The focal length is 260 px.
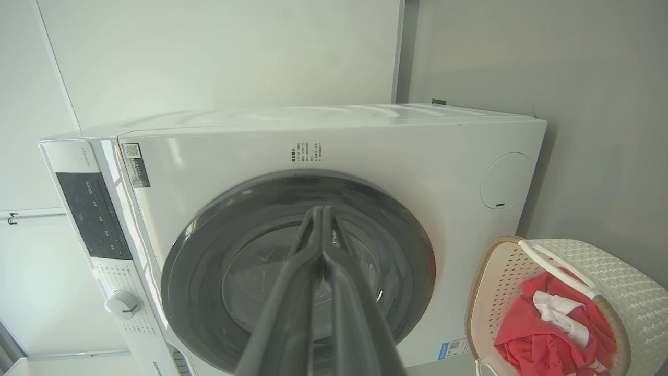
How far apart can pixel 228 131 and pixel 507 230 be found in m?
0.538

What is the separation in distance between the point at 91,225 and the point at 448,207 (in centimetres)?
62.7

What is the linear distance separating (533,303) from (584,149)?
28.1cm

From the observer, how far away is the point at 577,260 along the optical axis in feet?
1.063

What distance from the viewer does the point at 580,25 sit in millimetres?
384

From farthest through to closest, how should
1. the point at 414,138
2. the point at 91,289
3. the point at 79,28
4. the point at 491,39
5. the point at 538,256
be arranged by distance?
the point at 91,289 → the point at 79,28 → the point at 491,39 → the point at 414,138 → the point at 538,256

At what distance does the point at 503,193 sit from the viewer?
472 millimetres

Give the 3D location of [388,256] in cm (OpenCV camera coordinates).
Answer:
(9.8, 9.0, 46.6)

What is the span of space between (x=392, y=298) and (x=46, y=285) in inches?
60.10

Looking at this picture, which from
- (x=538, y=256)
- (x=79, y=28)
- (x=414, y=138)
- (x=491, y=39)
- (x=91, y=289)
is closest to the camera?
(x=538, y=256)

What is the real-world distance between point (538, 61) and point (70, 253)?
66.00 inches

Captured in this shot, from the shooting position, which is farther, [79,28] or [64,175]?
[79,28]

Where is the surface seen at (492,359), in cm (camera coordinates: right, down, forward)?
(30.7, 29.8, 48.7)

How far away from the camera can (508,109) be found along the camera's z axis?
21.15 inches

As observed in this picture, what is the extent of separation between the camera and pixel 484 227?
49.7 cm

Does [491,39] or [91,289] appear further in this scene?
[91,289]

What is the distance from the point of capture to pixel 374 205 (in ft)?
1.352

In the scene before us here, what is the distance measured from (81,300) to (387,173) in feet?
5.034

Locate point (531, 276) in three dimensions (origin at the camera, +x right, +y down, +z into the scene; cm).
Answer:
(37.0, 13.2, 47.2)

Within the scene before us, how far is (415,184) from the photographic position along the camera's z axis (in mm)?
440

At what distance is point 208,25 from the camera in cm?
78.9

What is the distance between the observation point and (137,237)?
0.430 m
